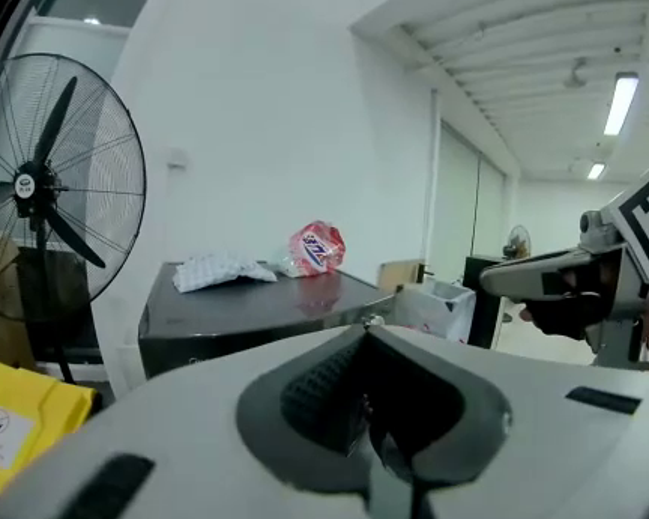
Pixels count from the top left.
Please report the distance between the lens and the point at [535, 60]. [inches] 38.8 in
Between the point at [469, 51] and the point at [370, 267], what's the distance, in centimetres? 216.3 cm
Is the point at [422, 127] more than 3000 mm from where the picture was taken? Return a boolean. False
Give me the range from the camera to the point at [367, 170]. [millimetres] 1494 mm
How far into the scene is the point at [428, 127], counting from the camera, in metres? 1.813 m
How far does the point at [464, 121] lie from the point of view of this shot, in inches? 88.9 in
